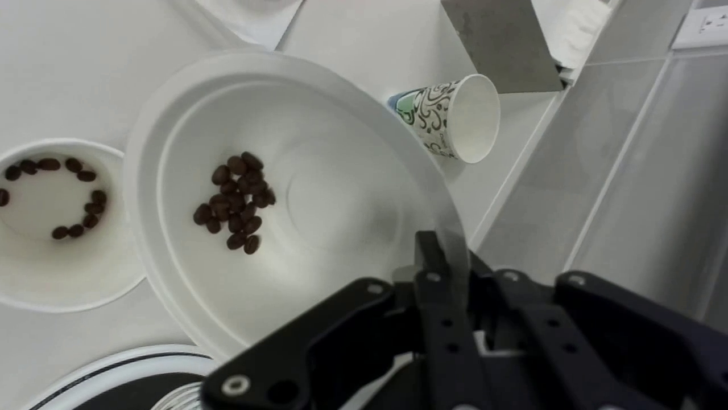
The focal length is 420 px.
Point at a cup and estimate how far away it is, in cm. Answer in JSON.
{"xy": [461, 126], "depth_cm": 46.7}
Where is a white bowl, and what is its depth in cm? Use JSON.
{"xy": [261, 103], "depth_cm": 16.8}
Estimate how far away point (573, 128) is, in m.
0.528
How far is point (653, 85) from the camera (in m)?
0.505
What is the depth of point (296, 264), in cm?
22.1
